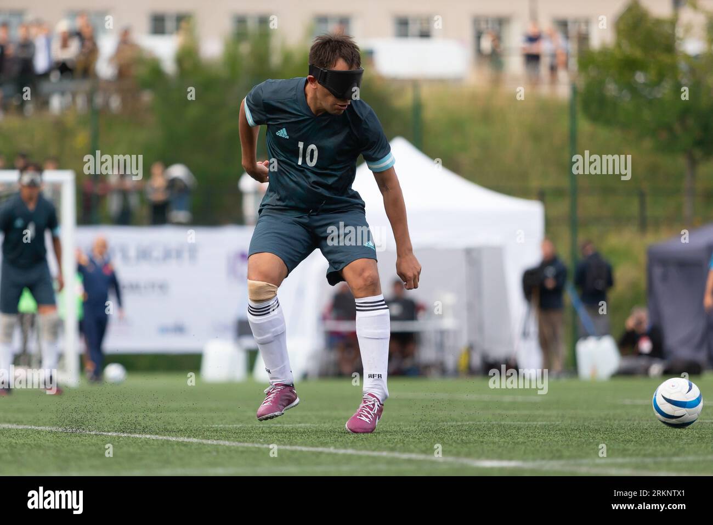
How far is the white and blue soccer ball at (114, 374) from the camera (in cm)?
1682.8
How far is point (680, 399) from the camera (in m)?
7.12
